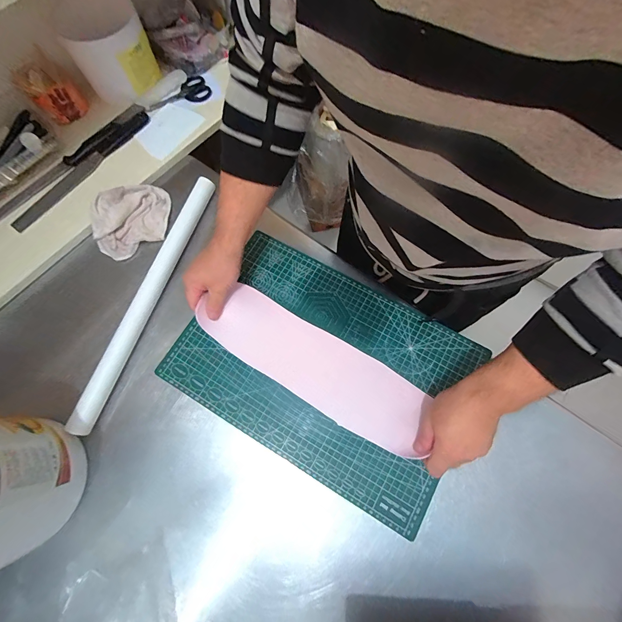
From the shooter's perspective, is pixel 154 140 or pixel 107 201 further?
pixel 154 140

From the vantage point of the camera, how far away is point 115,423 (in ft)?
1.535

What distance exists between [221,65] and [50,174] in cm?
41.4

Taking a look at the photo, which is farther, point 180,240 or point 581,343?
point 180,240

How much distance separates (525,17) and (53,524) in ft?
2.179

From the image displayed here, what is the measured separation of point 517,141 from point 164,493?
0.553m

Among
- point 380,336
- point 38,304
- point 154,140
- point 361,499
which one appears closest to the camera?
point 361,499

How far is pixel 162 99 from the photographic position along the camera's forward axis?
646 millimetres

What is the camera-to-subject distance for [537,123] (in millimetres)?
173

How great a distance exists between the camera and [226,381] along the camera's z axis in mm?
481

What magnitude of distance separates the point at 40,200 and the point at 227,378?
494mm

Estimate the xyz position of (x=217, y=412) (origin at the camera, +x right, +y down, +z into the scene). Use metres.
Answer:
(-0.143, 0.155, 0.468)

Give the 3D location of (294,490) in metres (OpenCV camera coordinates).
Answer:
(-0.025, 0.261, 0.447)

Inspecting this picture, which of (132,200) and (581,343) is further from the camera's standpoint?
(132,200)

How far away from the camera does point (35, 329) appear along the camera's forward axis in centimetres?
55.4

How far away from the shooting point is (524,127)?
6.97 inches

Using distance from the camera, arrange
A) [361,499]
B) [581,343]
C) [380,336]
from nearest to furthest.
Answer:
[581,343] → [361,499] → [380,336]

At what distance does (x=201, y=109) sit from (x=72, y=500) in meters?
0.726

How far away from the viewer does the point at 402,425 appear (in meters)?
0.445

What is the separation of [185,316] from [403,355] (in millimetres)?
363

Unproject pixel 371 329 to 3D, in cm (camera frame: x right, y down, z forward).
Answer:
(9.9, 3.1, 50.2)

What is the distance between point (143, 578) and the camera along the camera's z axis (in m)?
0.387

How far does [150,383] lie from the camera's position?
0.485 m
